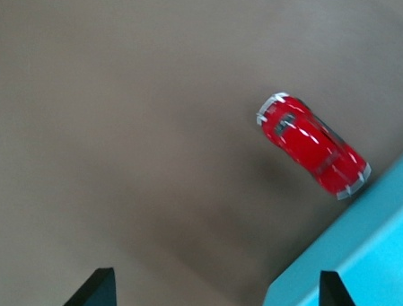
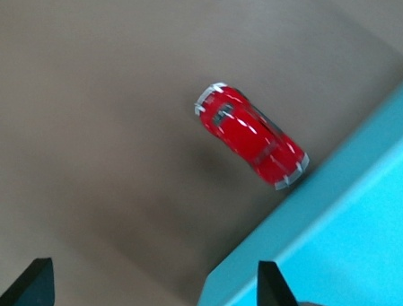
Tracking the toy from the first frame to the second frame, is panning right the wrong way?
Yes
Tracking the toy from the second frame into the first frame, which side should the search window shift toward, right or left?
Right
